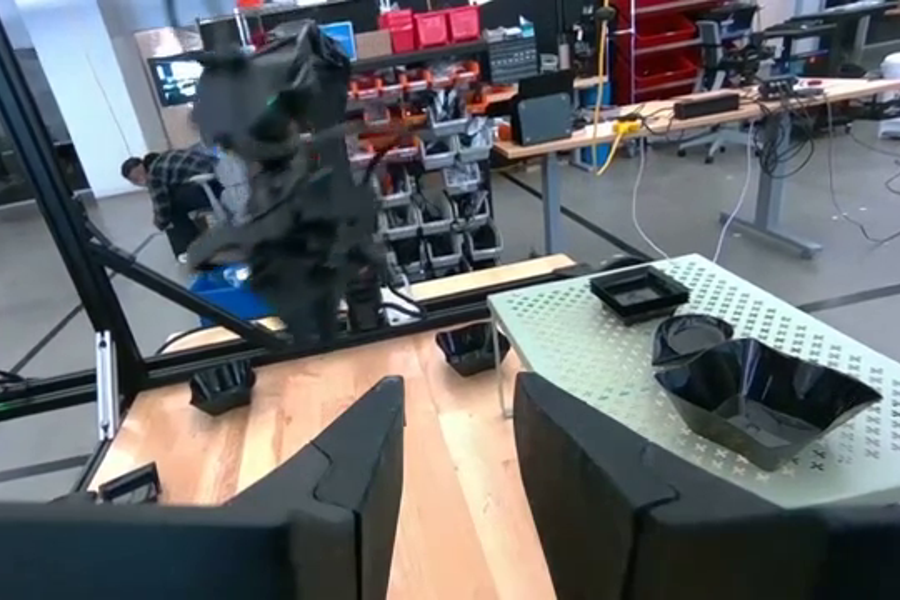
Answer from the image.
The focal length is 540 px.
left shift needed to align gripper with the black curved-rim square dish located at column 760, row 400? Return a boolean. False
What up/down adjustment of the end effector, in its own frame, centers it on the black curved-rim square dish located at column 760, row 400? Down: 0.128 meters.
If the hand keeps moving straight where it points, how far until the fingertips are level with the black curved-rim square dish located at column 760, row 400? 0.211 meters.
